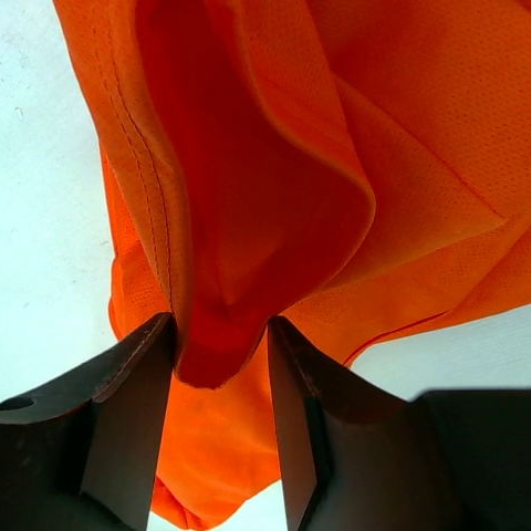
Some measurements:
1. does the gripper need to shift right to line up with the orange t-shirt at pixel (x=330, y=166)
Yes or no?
yes
